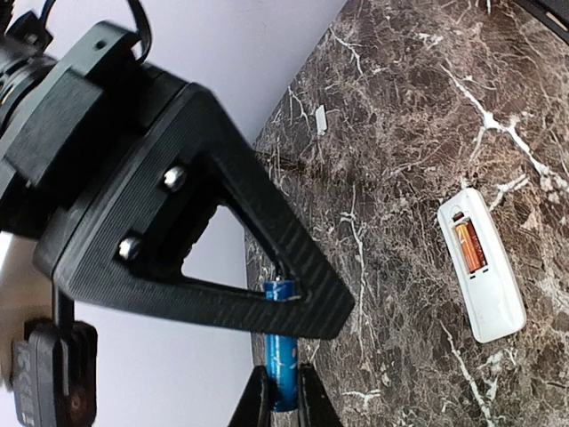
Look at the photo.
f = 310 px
The spot at (32, 115) sits 5.2 centimetres from the camera.
Seen from the camera, the spot at (310, 358) lies at a depth of 42.6 centimetres.
In this image, the depth of the spot at (478, 411) is roughly 18.7 centimetres.
In this photo, of the spot at (177, 253) and the spot at (452, 215), the one closer to the camera is the spot at (177, 253).
In the comparison between the spot at (266, 263) and the spot at (482, 189), the closer to the camera is the spot at (482, 189).
